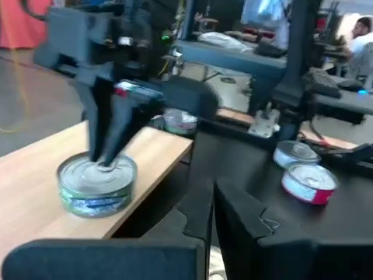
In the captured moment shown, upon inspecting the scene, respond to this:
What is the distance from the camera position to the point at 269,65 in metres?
0.858

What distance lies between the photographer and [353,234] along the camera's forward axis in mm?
364

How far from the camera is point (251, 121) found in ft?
2.244

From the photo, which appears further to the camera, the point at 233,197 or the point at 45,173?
the point at 45,173

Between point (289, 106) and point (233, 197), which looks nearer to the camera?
point (233, 197)

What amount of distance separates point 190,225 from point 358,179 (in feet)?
1.866

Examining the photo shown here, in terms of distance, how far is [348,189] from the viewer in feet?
1.538

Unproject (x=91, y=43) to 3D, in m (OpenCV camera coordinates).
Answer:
(-0.077, -0.079, 0.205)

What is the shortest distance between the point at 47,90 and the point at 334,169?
325.6 cm

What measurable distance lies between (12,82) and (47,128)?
1.420 meters

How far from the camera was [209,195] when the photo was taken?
84 mm

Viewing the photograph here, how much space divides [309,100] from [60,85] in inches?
132.08

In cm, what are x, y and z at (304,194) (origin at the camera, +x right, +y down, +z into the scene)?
(19.7, 9.2, 41.5)

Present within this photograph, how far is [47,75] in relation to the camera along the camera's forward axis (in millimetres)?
3558

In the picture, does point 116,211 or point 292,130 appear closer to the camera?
point 116,211

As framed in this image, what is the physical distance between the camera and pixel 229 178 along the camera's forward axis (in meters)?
0.454

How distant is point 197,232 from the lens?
0.060 meters

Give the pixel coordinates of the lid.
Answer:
(96, 167)
